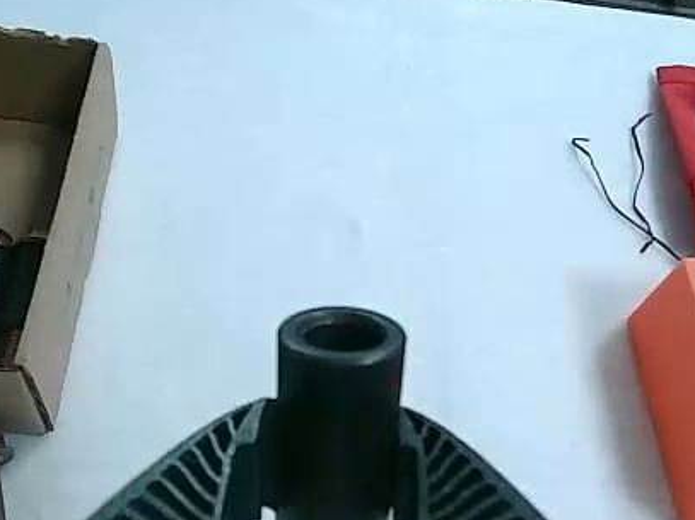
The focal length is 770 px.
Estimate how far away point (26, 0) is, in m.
0.416
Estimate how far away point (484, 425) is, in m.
0.316
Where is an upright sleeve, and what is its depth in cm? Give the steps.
Location: (337, 427)
Edges: (278, 433), (400, 435)
Size in the image = √((400 - 278)² + (435 - 433)²) = 122 px
Real size ≈ 2.0 cm
Distance from the camera = focal length · real size / size in the image = 770 · 2.0 / 122 = 12.6 cm
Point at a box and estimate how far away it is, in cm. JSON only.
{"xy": [81, 196], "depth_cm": 29.8}
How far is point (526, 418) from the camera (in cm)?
32.2
